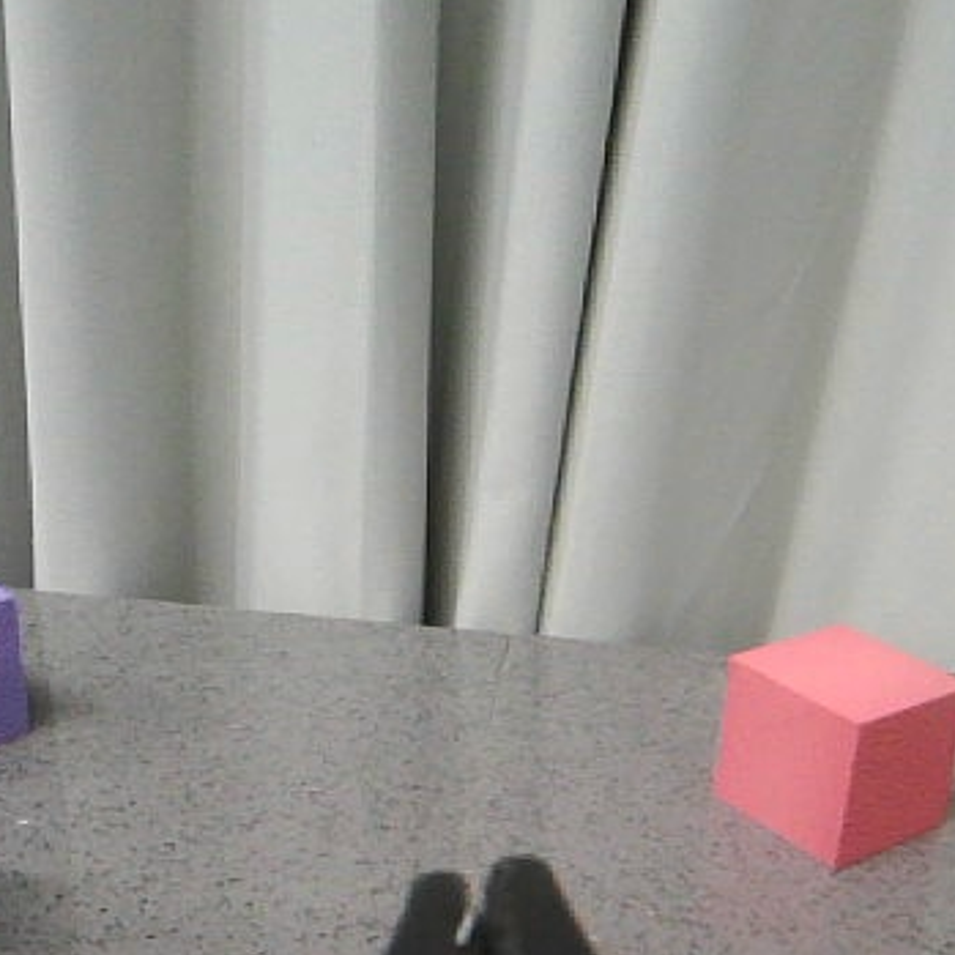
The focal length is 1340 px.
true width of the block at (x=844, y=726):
84 mm
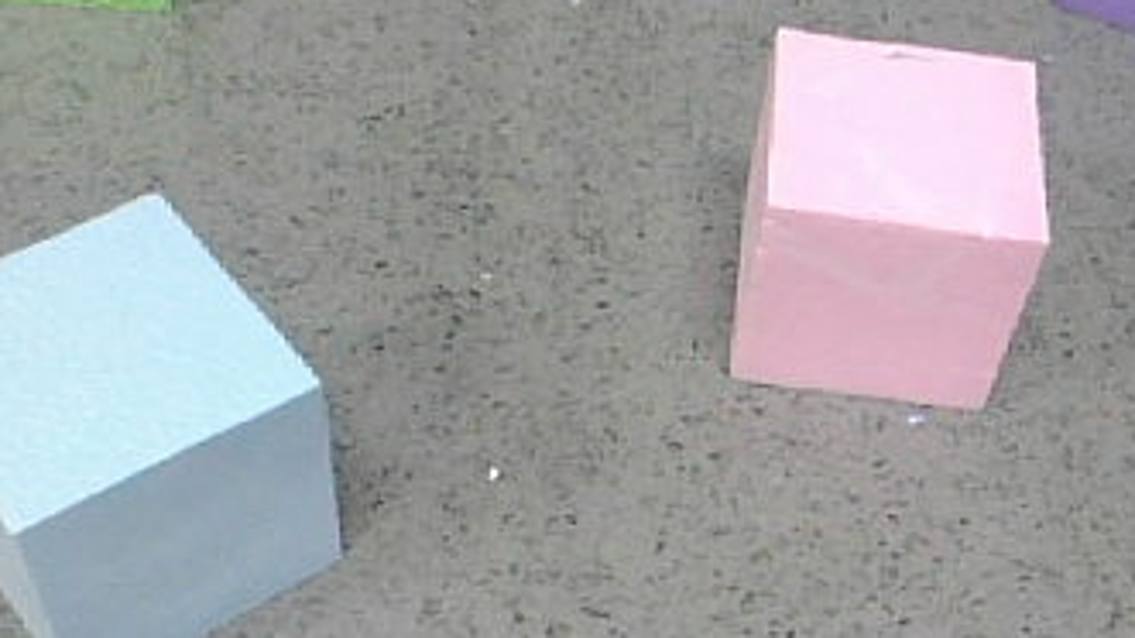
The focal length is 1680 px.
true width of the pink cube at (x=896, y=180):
64 mm
